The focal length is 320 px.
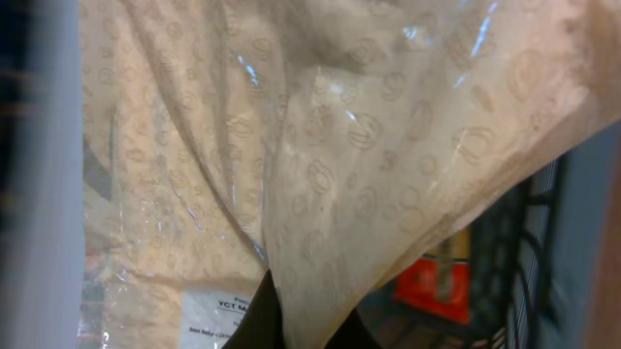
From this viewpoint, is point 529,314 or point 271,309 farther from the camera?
point 529,314

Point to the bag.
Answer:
(339, 145)

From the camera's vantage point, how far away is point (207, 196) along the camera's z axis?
0.148m

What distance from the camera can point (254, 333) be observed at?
6.0 centimetres

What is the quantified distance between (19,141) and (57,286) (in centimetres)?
16.9

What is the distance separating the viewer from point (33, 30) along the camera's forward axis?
0.348 m

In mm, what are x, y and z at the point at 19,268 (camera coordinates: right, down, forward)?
(-316, 100, 337)

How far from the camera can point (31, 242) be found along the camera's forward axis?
0.329m

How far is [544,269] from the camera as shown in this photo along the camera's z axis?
35.0cm

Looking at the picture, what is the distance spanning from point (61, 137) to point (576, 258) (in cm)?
57.5

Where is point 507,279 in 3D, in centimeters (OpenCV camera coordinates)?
(23.2, 12.4, 37.1)

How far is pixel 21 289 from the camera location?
0.332 meters

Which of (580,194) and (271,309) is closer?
(271,309)

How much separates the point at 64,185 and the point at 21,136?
0.259ft

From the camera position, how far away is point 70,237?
348 millimetres

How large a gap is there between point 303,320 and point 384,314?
408 millimetres

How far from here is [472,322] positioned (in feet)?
1.251

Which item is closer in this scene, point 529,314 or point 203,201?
point 203,201
